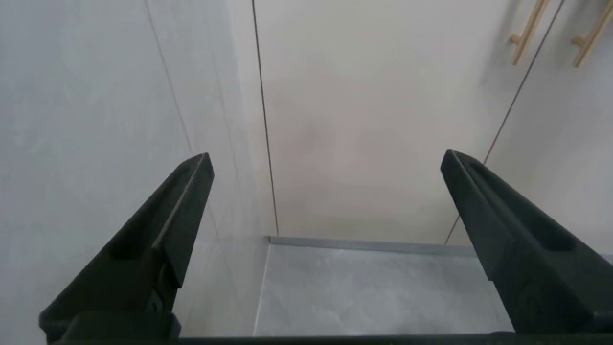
Say whether the surface at (279, 130) is located less than 20 centimeters from the camera that shot this. Return a boolean. false
Give the 3D distance separating the surface at (376, 38) and the surface at (70, 44). 35.6 centimeters
Tell me whether the surface at (35, 40) is closer to the camera than the surface at (318, 15). Return a boolean. true
What depth does the camera see the surface at (382, 71) at? 45.1 centimeters
Range to the surface at (45, 62)? 15.2 centimeters
Tell me which of the surface at (70, 44) and the surface at (376, 38) sits nearer to the lens. the surface at (70, 44)
